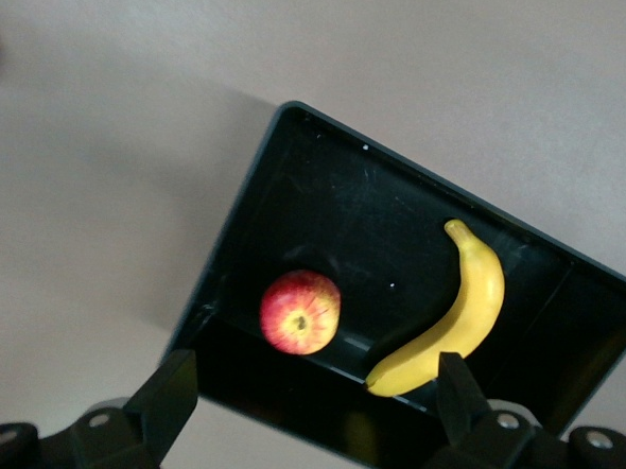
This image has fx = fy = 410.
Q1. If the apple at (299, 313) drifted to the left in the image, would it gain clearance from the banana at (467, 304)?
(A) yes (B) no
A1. A

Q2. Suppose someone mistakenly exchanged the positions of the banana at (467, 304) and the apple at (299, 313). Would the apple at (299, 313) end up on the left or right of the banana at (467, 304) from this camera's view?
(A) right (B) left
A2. A

